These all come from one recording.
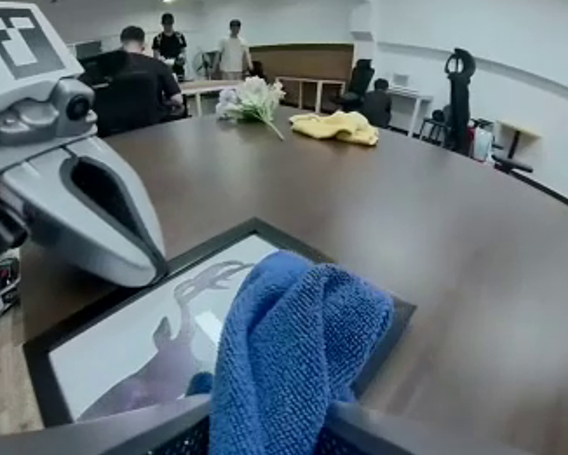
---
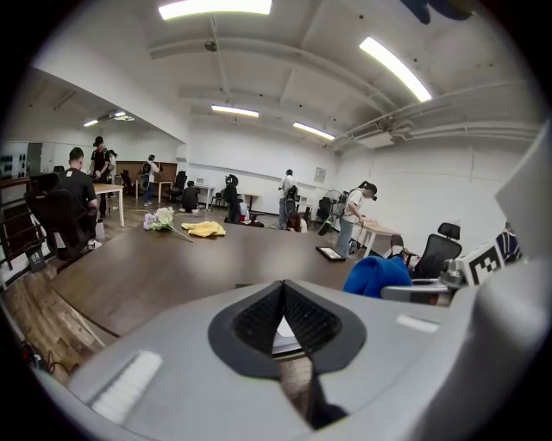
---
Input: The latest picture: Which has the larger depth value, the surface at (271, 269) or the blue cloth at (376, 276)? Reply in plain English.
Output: Between the blue cloth at (376, 276) and the surface at (271, 269), the one that lies farther from the camera is the surface at (271, 269).
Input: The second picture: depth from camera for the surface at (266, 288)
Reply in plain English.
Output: The camera sees the surface at (266, 288) at a depth of 3.7 inches.
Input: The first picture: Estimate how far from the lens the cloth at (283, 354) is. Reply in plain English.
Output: The distance from the camera to the cloth at (283, 354) is 2.9 inches.
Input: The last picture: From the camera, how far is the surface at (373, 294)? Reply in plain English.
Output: The distance between the camera and the surface at (373, 294) comes out to 6.4 inches.
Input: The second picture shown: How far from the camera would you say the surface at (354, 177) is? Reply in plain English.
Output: The surface at (354, 177) appears at a camera distance of 151.5 inches.
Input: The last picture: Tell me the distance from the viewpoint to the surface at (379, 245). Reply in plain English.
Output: The surface at (379, 245) has a depth from the camera of 103.9 inches.
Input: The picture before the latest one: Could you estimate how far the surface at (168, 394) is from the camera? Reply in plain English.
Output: The depth of the surface at (168, 394) is 4.1 inches.
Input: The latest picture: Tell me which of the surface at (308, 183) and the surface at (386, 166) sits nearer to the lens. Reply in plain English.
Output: Measured from the camera, the closer of the surface at (308, 183) and the surface at (386, 166) is the surface at (386, 166).
